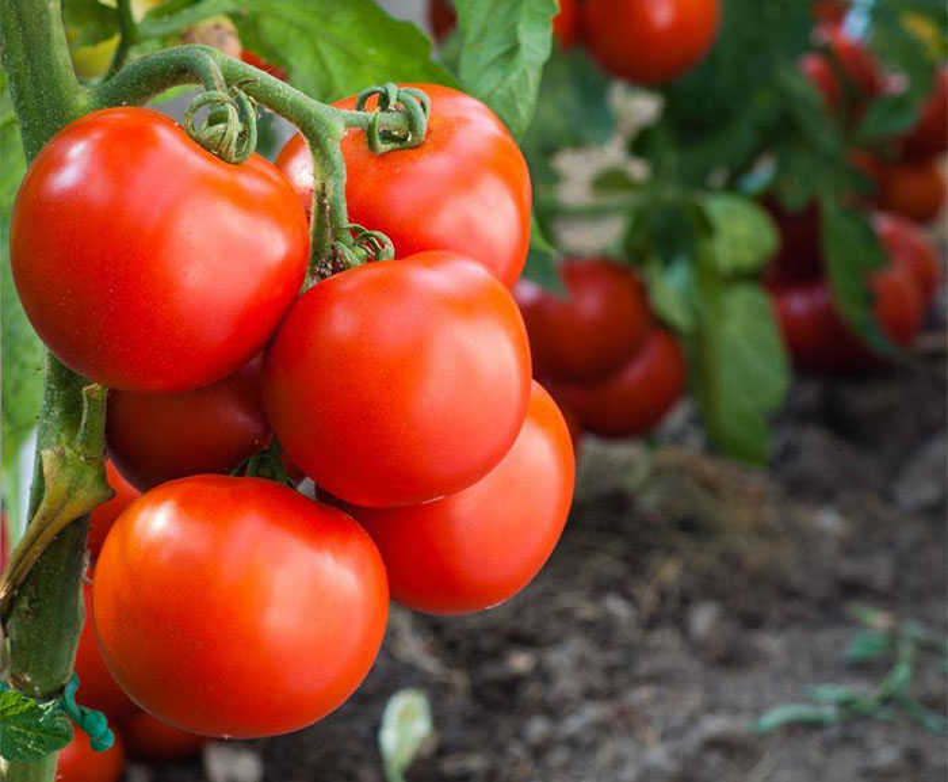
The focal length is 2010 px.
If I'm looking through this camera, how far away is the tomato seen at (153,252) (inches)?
about 18.1 inches

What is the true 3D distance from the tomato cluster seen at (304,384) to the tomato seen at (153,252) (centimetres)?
about 4.8 centimetres

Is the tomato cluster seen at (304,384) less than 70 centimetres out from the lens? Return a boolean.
true

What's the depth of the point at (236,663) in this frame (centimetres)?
about 48.7 centimetres

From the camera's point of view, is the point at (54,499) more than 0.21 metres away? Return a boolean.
true

